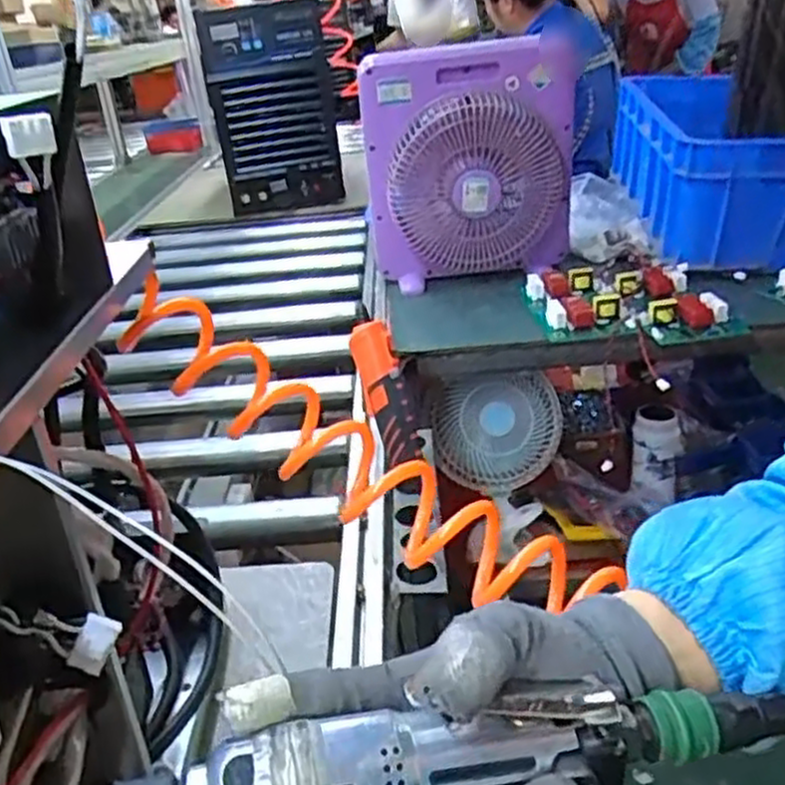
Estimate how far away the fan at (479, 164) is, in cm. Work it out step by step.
Endpoints: (468, 41), (468, 275)
Physical size ~ 35.6 cm
Size in the image = 275 - 41 = 234 px
Focal length ~ 770 px
Depth = focal length * physical size / size in the image = 770 * 35.6 / 234 = 117.1 cm
